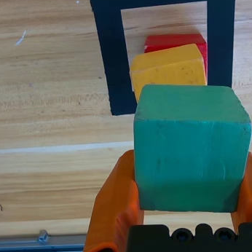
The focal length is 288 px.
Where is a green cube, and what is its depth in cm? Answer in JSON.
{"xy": [191, 147], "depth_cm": 10.0}
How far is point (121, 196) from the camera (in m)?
0.101
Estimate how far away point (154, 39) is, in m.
0.203
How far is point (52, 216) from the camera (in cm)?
30.8
